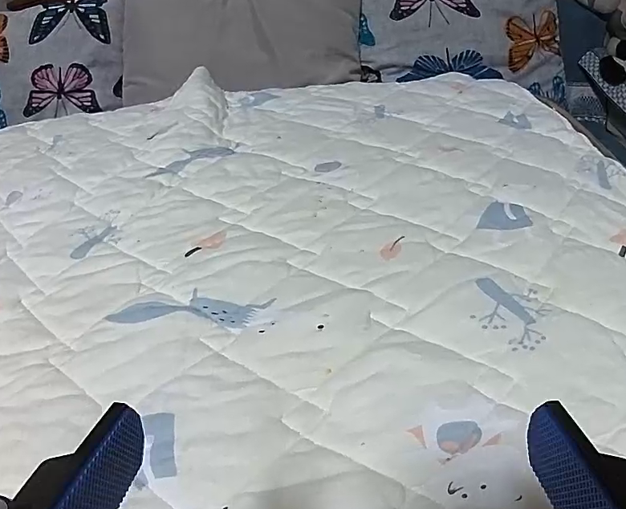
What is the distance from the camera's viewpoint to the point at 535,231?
33.0 centimetres

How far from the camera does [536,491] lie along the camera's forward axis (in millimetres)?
183

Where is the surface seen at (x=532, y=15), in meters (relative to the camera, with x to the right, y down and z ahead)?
(0.555, -0.619, 1.074)

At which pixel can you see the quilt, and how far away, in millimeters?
(302, 246), 330 millimeters

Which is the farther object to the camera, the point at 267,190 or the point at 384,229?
the point at 267,190

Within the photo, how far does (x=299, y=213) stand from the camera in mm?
361

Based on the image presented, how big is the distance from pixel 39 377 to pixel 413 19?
1.103 meters

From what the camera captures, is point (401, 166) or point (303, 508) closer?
point (303, 508)

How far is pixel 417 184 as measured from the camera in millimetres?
387

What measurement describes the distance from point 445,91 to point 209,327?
42.6 cm

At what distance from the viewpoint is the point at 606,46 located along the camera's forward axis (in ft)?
3.838

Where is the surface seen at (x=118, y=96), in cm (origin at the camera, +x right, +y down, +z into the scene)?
(-48.8, -39.6, 112.9)

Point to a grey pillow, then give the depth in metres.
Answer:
[245, 22], 1.053 metres

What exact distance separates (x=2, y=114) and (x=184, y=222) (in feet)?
3.419

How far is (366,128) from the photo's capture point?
18.71 inches

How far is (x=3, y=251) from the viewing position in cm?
35.2

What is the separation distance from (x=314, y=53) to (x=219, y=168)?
0.775m

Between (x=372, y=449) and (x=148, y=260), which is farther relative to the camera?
(x=148, y=260)

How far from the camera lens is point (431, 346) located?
0.256 metres
